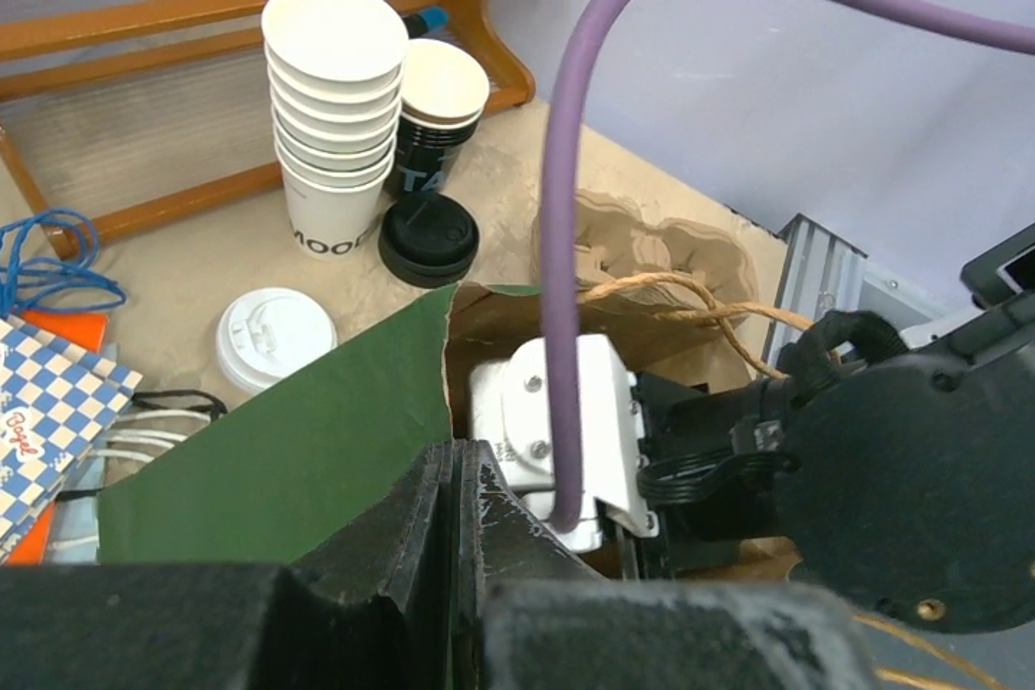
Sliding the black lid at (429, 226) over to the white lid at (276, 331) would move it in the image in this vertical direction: down.
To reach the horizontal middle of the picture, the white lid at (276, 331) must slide right.
